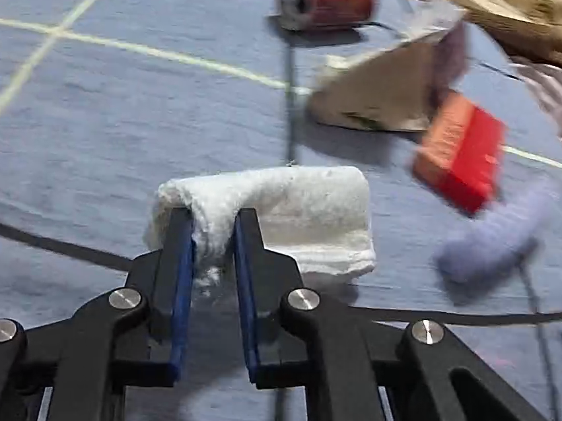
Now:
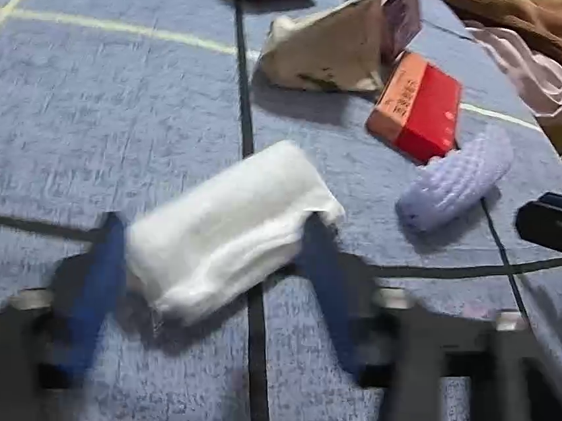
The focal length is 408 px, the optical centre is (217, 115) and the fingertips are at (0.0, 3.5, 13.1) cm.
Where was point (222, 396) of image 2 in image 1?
out of view
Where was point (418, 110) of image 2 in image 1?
[461, 153]
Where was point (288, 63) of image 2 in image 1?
[337, 101]
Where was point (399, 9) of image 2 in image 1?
[446, 46]
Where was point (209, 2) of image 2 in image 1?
[260, 34]
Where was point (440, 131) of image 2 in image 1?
[481, 175]
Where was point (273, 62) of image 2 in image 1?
[321, 100]
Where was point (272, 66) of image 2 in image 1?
[320, 104]
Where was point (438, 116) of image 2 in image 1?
[481, 160]
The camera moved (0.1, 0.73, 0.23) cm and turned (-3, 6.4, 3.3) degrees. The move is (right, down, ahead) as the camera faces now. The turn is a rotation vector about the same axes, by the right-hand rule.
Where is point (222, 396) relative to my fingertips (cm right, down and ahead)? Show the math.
Same point in image 1: out of view, so can't triangulate
Depth by eye: about 11.8 cm
Right of the camera: about 0.2 cm
Down from the camera: about 9.8 cm
Offset = (right, down, depth) - fingertips = (0.2, 9.8, 11.8) - (0.0, 3.5, 13.1) = (0.2, 6.3, -1.3) cm
Between the fingers? no
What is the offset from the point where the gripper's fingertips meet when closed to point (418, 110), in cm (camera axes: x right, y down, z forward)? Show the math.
Same point in image 1: (461, 153)
Lens distortion: too large to triangulate
Depth by eye: about 25.2 cm
Right of the camera: about 13.6 cm
Down from the camera: about -0.3 cm
Offset = (right, down, depth) - fingertips = (13.6, -0.3, 25.2) - (0.0, 3.5, 13.1) = (13.6, -3.8, 12.1) cm
Between the fingers? no
